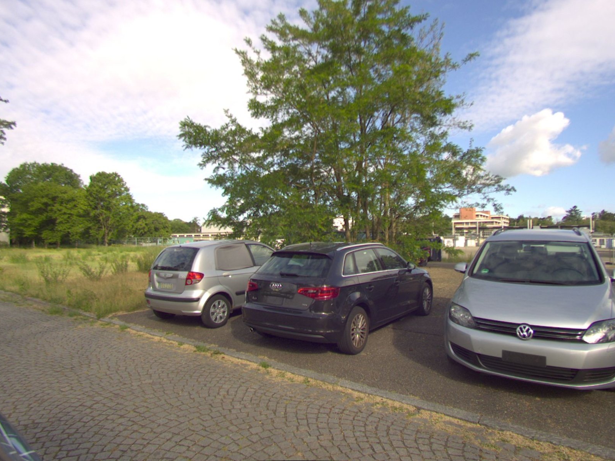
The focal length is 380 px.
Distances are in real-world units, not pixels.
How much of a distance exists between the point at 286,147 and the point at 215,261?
5137 millimetres

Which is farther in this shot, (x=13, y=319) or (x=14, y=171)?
(x=14, y=171)

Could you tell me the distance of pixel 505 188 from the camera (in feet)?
45.8

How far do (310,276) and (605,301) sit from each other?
307 centimetres

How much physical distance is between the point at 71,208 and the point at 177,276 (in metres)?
65.9

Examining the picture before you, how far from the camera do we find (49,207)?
206 ft

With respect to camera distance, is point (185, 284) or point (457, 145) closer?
point (185, 284)

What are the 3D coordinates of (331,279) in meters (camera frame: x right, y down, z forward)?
(0.30, 0.60, 4.84)

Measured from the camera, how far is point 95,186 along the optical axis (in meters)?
55.0

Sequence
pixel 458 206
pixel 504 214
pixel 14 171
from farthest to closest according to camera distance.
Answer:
1. pixel 14 171
2. pixel 504 214
3. pixel 458 206

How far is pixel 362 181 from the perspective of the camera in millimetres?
11363

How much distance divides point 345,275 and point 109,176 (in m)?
59.8

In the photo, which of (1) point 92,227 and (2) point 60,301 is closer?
(2) point 60,301

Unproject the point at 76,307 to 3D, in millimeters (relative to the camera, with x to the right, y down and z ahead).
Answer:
(-5187, 1683, 8508)

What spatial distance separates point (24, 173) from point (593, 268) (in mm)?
95872

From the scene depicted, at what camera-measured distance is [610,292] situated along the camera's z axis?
390 centimetres

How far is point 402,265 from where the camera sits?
6.65m

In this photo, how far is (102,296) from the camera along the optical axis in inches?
367

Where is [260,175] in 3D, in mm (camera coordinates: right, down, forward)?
(-1282, -1446, 10356)

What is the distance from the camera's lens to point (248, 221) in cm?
1175

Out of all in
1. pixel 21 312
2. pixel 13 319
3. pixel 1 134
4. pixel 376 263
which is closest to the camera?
pixel 376 263

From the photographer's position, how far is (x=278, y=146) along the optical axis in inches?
417

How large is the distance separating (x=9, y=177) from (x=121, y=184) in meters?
37.1
